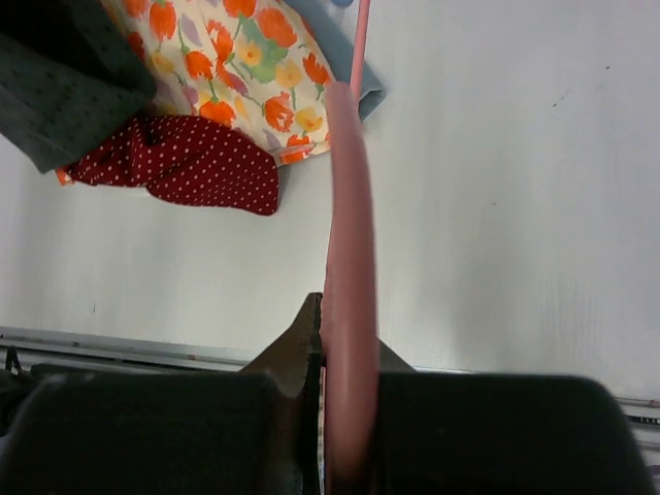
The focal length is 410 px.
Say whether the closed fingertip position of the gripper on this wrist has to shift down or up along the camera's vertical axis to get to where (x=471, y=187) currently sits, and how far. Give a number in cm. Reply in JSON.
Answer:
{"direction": "up", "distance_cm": 9.2}

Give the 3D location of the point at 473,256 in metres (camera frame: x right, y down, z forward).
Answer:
(0.155, 0.005, 0.448)

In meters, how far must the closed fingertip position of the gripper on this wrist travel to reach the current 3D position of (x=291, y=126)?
0.342

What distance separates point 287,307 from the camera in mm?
515

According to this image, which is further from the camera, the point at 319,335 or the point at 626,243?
the point at 626,243

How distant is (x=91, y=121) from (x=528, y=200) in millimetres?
456

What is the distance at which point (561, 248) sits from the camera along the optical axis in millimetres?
421

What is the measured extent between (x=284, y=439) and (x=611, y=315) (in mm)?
458

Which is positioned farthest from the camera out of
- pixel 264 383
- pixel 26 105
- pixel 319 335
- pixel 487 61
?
pixel 487 61

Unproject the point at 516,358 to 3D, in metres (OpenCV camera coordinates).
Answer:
(0.194, 0.114, 0.429)

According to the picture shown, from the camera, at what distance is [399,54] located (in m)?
0.487

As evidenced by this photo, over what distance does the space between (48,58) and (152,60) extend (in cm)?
9.3

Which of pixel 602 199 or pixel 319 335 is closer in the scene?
pixel 319 335

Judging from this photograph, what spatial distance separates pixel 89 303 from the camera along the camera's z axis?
0.618 m

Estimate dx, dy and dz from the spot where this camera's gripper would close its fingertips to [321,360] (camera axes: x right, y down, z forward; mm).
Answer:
(-1, 3, -66)

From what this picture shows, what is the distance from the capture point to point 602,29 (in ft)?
1.378

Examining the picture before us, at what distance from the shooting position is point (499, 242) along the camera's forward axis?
0.440 m

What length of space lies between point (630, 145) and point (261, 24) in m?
0.395

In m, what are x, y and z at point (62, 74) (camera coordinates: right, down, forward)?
(-0.262, -0.171, 0.385)

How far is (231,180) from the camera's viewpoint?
0.469 m

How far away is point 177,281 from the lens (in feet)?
1.866

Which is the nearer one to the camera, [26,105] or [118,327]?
[26,105]

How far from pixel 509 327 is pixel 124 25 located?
1.701ft

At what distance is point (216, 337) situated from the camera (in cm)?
54.5

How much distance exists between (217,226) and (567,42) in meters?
0.471

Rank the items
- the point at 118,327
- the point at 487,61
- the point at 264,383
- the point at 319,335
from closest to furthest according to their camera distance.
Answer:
the point at 264,383 → the point at 319,335 → the point at 487,61 → the point at 118,327

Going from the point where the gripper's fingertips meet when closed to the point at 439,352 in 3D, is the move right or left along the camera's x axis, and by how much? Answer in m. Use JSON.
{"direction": "right", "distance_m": 0.121}
